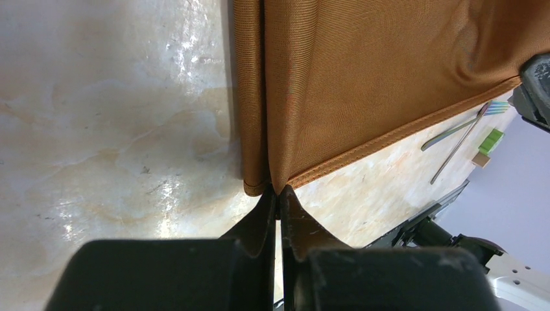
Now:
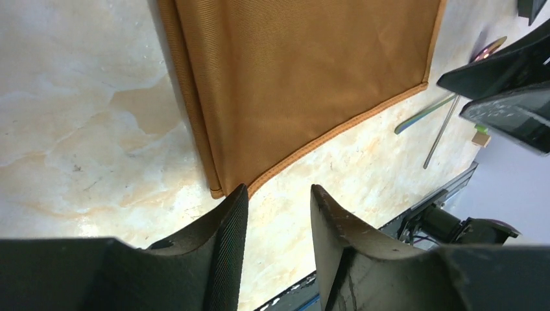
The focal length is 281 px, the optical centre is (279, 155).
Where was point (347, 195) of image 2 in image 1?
[366, 206]
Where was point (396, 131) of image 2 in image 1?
[423, 148]
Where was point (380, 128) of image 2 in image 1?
[411, 144]
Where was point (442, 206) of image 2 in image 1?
[433, 219]
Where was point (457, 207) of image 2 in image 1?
[443, 220]
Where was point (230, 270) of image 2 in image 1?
on the gripper
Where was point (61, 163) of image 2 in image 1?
[131, 164]
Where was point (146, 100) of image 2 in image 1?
[230, 100]
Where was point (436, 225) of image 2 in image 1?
[427, 238]
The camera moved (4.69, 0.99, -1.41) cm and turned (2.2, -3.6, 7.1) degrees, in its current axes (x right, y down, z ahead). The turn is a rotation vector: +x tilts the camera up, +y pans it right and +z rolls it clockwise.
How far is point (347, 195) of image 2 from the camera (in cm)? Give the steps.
Same point in image 1: (366, 206)
Lens distortion: small
Corrected for the turn = (366, 206) rotated by (-2.2, 3.6, -7.1) degrees = (393, 206)
Parallax in x = 393 - 347 = 46 px
Pixels from centre = 393 - 279 = 114 px
Depth = (focal length * move right - pixels from centre * move ahead) / parallax = (281 * 4.69 - 114 * (-1.41)) / 46 = (1317.89 - (-160.74)) / 46 = 1478.63 / 46 = 32.1 cm
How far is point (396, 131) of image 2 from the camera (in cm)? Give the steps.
Same point in image 1: (423, 148)
Lens distortion: small
Corrected for the turn = (423, 148) rotated by (-2.2, 3.6, -7.1) degrees = (444, 139)
Parallax in x = 444 - 396 = 48 px
Pixels from centre = 444 - 279 = 165 px
Depth = (focal length * move right - pixels from centre * move ahead) / parallax = (281 * 4.69 - 165 * (-1.41)) / 48 = (1317.89 - (-232.65)) / 48 = 1550.54 / 48 = 32.3 cm
